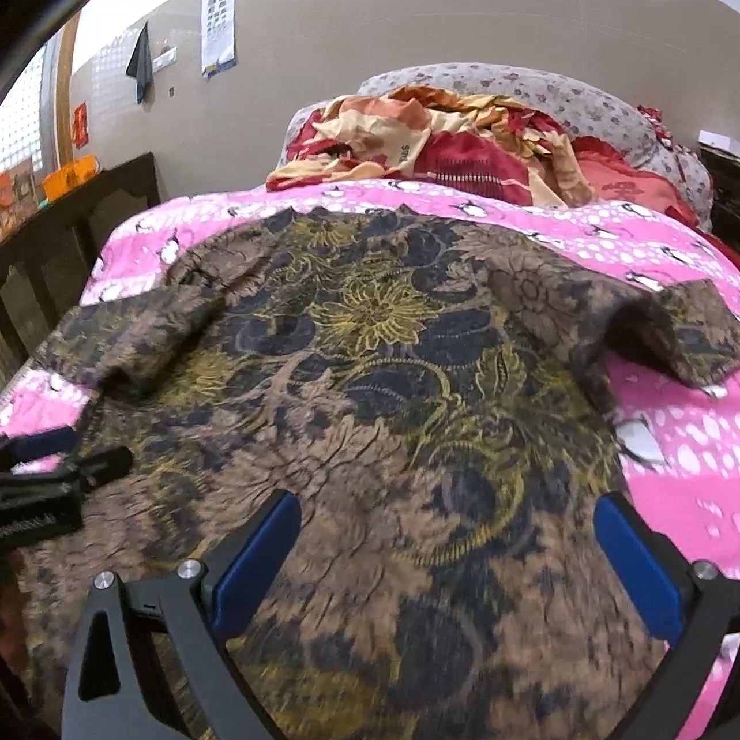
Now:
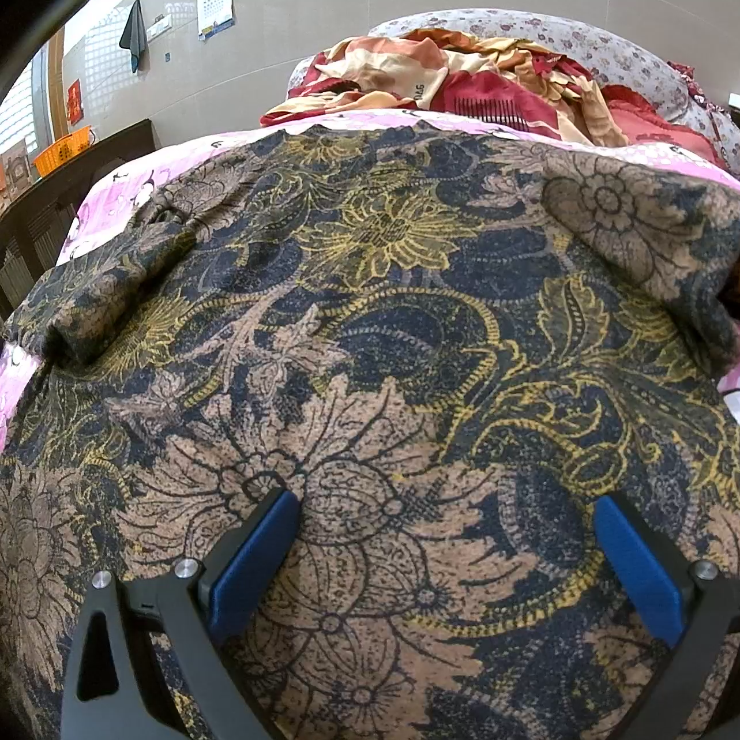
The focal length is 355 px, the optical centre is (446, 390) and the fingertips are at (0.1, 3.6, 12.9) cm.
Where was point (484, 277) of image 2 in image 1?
[441, 349]
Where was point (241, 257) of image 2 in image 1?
[270, 327]
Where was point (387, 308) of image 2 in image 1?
[377, 372]
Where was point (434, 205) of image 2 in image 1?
[409, 291]
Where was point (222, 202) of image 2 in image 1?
[246, 273]
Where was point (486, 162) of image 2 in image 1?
[450, 250]
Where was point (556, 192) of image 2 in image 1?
[497, 280]
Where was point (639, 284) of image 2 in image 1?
[550, 349]
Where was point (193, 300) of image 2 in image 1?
[235, 357]
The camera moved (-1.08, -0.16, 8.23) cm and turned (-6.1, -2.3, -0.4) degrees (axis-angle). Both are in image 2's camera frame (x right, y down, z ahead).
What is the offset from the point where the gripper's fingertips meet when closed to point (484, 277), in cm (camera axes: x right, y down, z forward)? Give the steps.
Same point in image 1: (441, 349)
Lens distortion: too large to triangulate
Depth by eye ≈ 16.0 cm
Right of the camera ≈ 1.8 cm
Down from the camera ≈ -5.3 cm
From the fingertips = (right, down, depth) − fingertips = (1.8, -5.3, 16.0) − (0.1, 3.6, 12.9) = (1.7, -8.9, 3.1) cm
If I closed now, would that point be between the fingertips? no
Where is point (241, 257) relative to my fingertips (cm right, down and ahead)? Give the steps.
Same point in image 1: (270, 327)
Lens distortion: too large to triangulate
Depth by eye ≈ 16.8 cm
Right of the camera ≈ -11.8 cm
Down from the camera ≈ -7.7 cm
From the fingertips = (right, down, depth) − fingertips = (-11.8, -7.7, 16.8) − (0.1, 3.6, 12.9) = (-11.9, -11.3, 3.9) cm
If I closed now, would that point be between the fingertips? no
